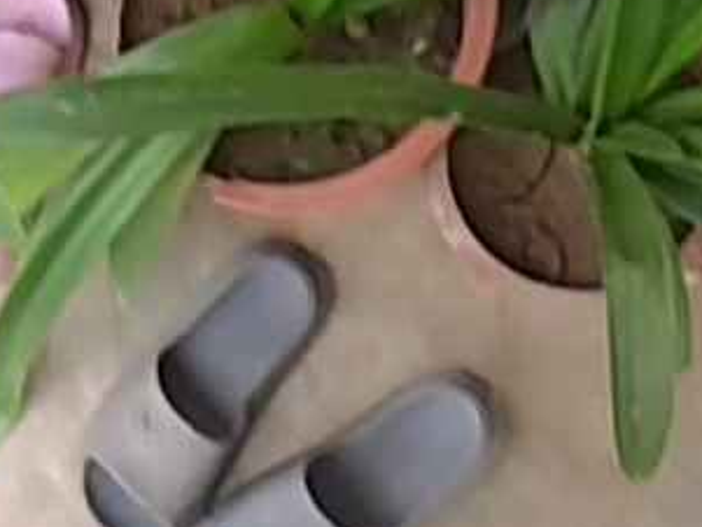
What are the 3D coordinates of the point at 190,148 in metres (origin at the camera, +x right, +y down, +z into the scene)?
(-0.112, -0.079, 0.959)

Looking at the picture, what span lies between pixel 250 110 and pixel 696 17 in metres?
0.271

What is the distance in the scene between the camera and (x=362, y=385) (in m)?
1.153

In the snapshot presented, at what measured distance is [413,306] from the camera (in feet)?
3.777

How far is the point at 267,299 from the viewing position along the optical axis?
3.657 feet

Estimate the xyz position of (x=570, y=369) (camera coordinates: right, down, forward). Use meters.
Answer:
(0.174, 0.086, 1.131)

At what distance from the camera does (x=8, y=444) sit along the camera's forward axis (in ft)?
3.686

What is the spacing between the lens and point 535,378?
3.738 feet

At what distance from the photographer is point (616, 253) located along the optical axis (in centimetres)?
84.0

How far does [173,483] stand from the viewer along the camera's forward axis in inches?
42.49

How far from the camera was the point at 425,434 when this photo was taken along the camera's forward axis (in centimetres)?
109.3

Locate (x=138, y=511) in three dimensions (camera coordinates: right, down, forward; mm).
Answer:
(-171, 200, 1097)

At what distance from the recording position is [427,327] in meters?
1.159

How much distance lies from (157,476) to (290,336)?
15.6 centimetres
